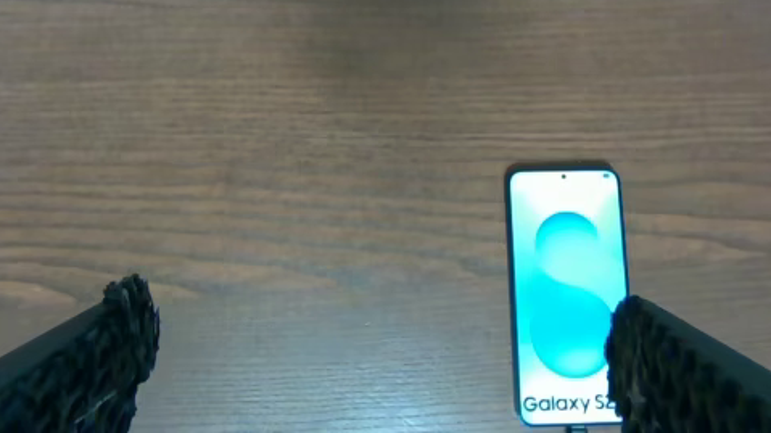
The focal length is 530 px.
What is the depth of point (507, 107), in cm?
35.6
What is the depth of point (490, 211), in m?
0.343
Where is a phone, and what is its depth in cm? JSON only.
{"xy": [565, 226], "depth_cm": 33.4}
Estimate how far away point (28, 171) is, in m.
0.332
